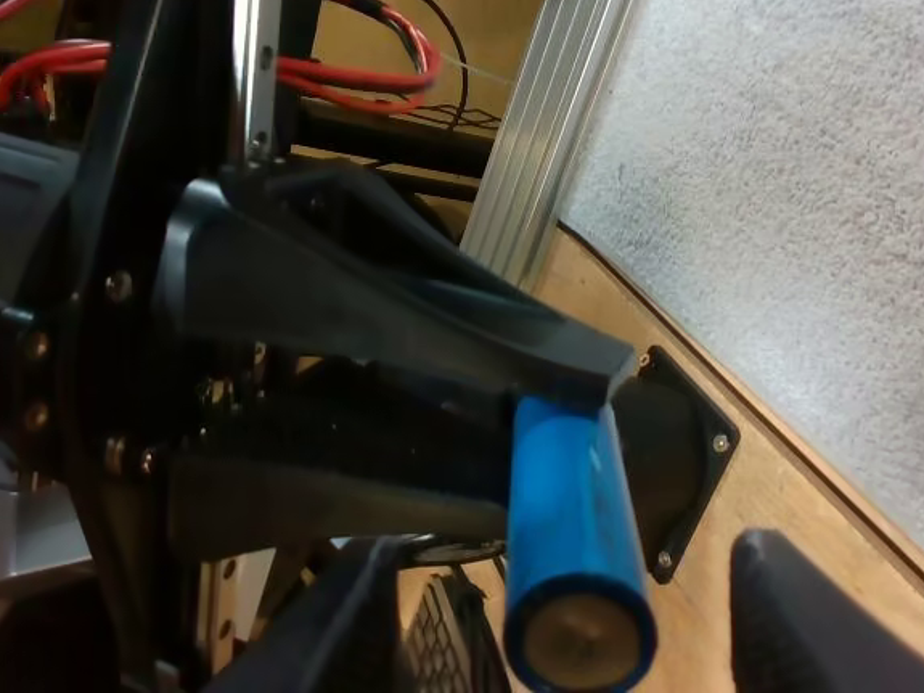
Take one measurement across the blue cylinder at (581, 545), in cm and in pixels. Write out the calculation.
Actual span ≈ 1.7 cm
Edge pixels: (508, 545), (640, 545)
Span in the image = 640 - 508 = 132 px
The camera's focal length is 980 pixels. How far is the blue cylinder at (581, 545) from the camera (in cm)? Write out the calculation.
Distance from the camera = focal length · actual span / span in the image = 980 · 1.7 / 132 = 12.6 cm
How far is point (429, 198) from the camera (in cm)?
215.8
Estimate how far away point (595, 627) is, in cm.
11.6
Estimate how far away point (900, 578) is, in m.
0.362
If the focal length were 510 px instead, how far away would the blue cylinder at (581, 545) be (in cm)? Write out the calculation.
Distance from the camera = focal length · actual span / span in the image = 510 · 1.7 / 132 = 6.6 cm
